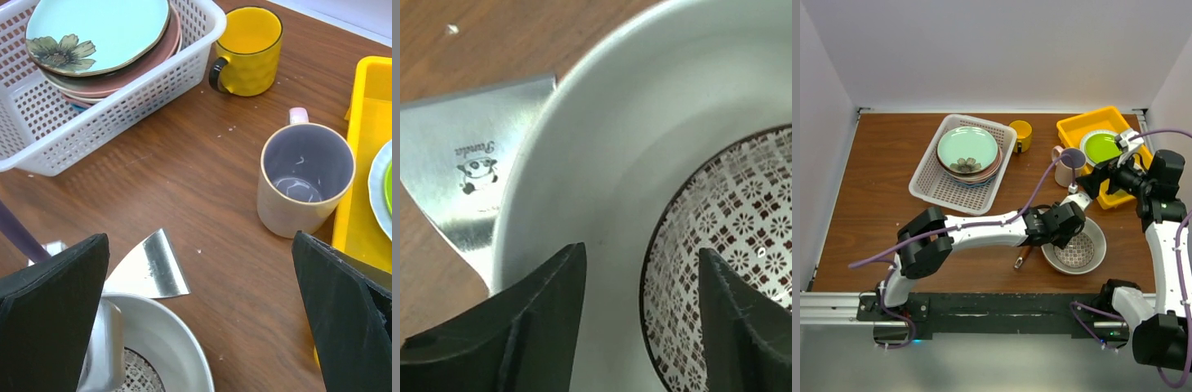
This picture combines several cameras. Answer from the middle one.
From where the picture was taken, the large cream bowl seen at (613, 114) is about 15.3 cm away.
Of the spatula seen at (456, 169) and the surface at (621, 107), the camera is farther from the spatula seen at (456, 169).
The camera is separated from the surface at (533, 68) by 21.2 cm.
The distance from the spatula seen at (456, 169) to the large cream bowl seen at (613, 114) is 9.8 cm.
Looking through the camera, the surface at (414, 28) is about 21.5 cm away.
